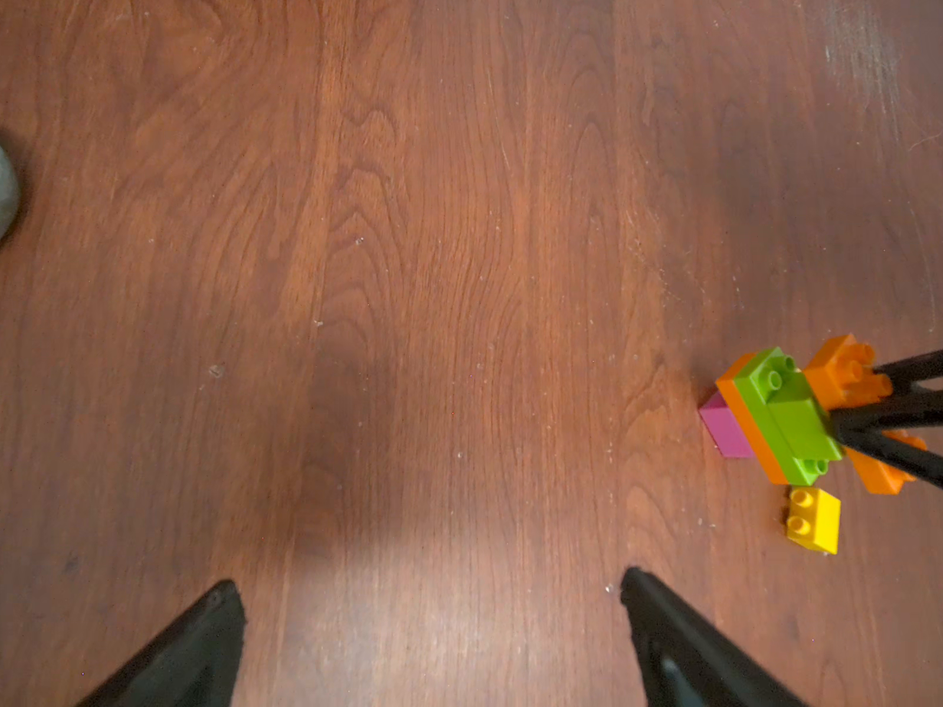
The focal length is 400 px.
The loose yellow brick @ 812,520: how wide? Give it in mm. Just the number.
33
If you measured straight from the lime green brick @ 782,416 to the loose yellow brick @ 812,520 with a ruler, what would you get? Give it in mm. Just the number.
79
